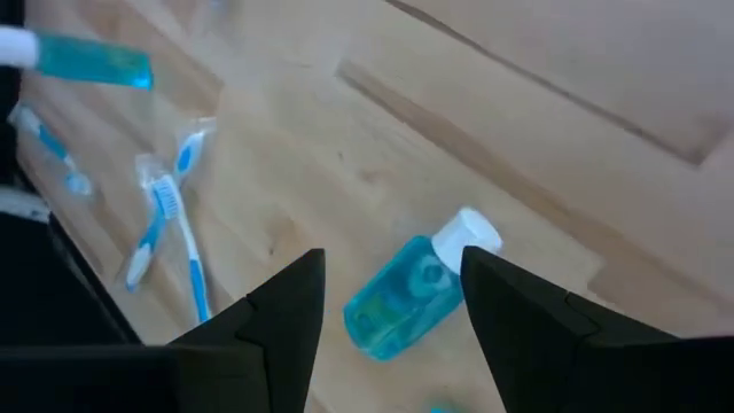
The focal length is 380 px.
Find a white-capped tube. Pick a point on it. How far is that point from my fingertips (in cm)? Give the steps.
Where the fingertips would meet: pixel (401, 267), depth ≈ 10.9 cm
White-capped tube: pixel (415, 295), depth ≈ 17.9 cm
Ahead = object depth − fingertip depth = 17.9 − 10.9 = 7.0 cm
Right of the fingertips ≈ 1.4 cm
Down from the fingertips ≈ 2.5 cm
Distance = √(ahead² + right² + down²) = √(7.0² + 1.4² + 2.5²) = 7.6 cm
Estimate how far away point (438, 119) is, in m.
0.174
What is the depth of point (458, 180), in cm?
17.3
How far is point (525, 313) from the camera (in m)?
0.073
